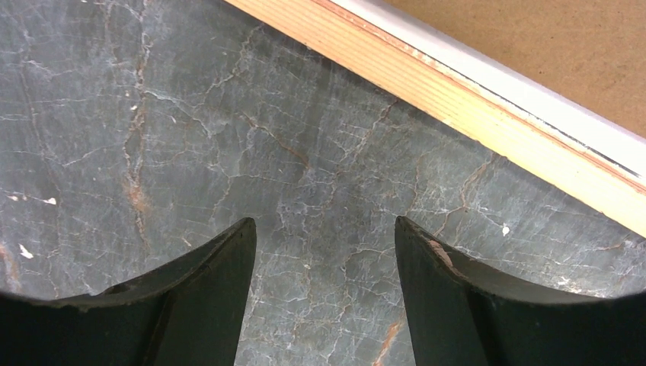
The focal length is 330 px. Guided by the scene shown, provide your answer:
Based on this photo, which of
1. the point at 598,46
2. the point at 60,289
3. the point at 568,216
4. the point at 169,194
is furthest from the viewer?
the point at 60,289

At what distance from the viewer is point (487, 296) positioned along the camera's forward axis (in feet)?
0.210

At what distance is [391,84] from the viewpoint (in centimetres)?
13.0

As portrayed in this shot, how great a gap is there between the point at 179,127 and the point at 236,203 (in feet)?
0.161

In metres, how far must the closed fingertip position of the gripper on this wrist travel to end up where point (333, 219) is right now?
0.027

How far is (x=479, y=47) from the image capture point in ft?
0.427

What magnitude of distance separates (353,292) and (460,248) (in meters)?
0.064

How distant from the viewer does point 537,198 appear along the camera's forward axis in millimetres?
159

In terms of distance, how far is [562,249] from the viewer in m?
0.166

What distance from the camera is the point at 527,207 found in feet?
0.527

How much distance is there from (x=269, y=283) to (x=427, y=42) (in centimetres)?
15.1

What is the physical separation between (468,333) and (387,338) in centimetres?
14.0

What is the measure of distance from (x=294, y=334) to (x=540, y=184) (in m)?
0.162

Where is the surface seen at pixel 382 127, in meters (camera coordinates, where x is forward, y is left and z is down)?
(0.156, -0.026, -0.027)

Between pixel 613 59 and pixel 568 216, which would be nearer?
pixel 613 59

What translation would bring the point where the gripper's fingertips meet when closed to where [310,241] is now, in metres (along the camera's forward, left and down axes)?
(0.032, 0.008, 0.013)

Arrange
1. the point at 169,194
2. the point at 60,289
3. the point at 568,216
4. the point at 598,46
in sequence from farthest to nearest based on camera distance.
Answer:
1. the point at 60,289
2. the point at 169,194
3. the point at 568,216
4. the point at 598,46

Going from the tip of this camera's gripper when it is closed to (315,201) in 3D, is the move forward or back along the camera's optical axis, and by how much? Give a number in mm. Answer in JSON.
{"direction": "forward", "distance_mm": 24}

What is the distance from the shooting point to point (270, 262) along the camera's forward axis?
0.189 m

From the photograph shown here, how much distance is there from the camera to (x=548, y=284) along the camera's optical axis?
17.2 centimetres

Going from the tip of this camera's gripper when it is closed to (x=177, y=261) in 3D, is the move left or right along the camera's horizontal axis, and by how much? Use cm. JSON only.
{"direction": "left", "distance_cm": 4.2}

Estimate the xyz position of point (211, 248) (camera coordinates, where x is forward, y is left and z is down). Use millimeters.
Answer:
(103, 37, 20)

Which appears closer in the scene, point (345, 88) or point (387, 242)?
point (345, 88)

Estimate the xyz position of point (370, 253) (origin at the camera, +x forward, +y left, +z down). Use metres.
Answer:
(0.180, -0.023, 0.038)

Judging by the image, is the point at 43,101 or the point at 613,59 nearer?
the point at 613,59

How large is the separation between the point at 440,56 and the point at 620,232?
126mm

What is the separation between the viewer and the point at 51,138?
179mm
